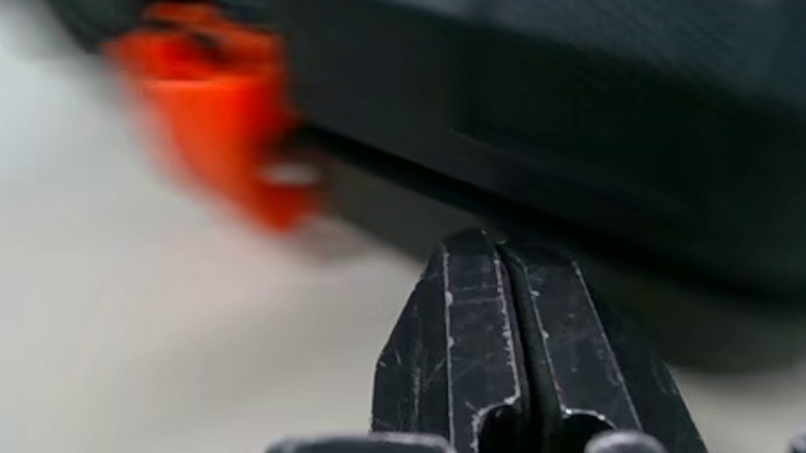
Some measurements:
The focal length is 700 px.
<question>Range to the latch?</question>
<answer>11.4 centimeters</answer>
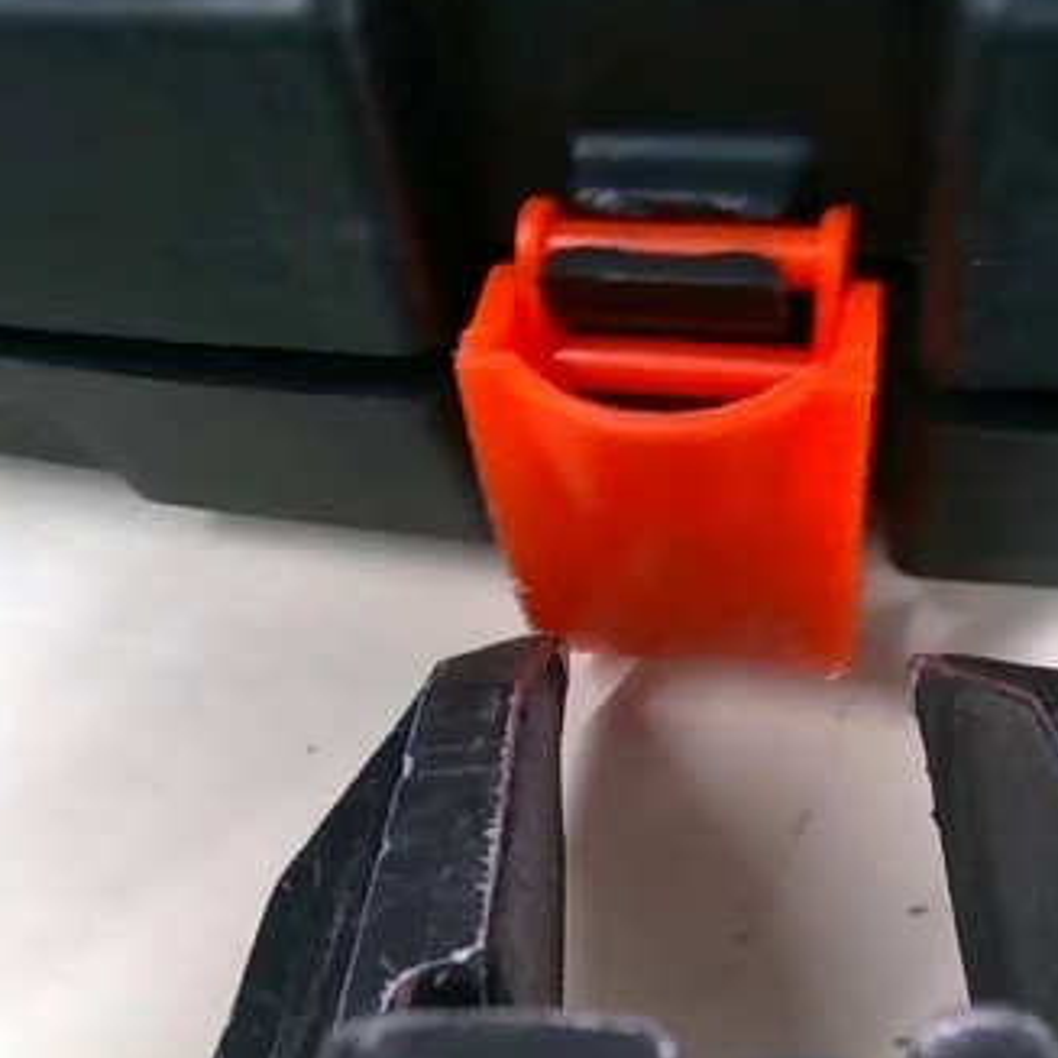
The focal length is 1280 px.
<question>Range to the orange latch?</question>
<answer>8.3 centimeters</answer>
